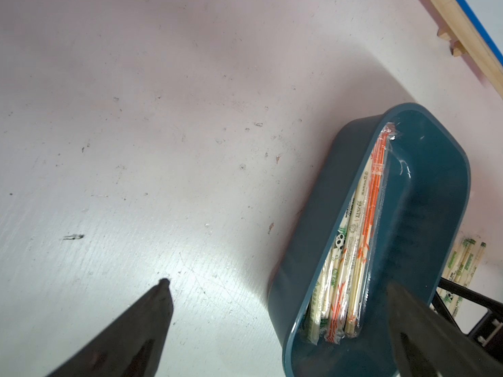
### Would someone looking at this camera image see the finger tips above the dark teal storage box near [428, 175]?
No

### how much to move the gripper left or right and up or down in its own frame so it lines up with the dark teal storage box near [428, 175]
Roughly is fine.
18 centimeters right; 4 centimeters down

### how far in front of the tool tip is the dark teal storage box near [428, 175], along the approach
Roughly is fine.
18 centimeters

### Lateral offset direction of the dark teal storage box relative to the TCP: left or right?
Right

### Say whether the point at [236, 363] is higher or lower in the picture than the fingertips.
Lower

